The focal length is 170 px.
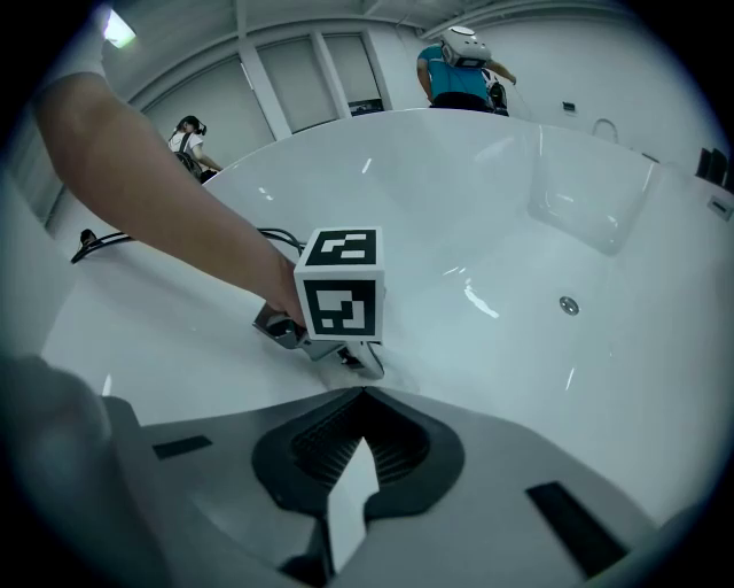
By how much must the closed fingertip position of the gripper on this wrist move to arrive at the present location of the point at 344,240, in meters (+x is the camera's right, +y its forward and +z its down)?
(-0.011, 0.026, -0.101)

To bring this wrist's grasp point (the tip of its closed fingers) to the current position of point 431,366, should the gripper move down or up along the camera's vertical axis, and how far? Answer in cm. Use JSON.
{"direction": "down", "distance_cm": 8.3}

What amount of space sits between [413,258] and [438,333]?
21.2 centimetres

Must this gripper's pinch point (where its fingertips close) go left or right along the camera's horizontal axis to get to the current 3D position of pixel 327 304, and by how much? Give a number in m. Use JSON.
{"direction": "left", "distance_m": 0.021}

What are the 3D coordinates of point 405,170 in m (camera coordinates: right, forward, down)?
(0.089, 0.339, -0.301)

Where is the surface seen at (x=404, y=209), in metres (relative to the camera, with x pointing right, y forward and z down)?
(0.091, 0.386, -0.222)

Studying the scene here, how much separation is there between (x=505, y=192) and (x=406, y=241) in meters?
0.52

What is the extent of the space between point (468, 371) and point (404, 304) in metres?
0.23

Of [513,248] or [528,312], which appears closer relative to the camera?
[528,312]

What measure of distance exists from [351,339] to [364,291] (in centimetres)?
4.6

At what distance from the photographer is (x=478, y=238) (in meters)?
0.54

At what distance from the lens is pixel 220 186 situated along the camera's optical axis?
0.720 feet

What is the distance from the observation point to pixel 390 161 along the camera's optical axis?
31.7cm

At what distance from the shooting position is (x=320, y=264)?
0.366ft

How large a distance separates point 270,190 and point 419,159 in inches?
13.37

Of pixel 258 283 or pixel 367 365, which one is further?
pixel 367 365

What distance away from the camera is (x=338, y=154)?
27.5 centimetres

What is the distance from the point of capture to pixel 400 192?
362mm

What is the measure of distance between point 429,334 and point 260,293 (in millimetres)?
350

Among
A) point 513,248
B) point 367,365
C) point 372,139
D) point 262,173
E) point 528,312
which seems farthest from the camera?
point 513,248

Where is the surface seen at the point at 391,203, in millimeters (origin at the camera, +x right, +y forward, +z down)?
(57, 367, -225)

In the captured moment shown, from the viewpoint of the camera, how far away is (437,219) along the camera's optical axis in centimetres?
43.7

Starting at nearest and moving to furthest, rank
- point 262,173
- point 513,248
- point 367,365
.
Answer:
1. point 367,365
2. point 262,173
3. point 513,248

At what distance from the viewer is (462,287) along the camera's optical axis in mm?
445

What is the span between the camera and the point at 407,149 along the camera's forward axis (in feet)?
1.04

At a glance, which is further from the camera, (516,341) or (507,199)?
(507,199)

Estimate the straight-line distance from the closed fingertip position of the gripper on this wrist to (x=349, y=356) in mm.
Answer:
89
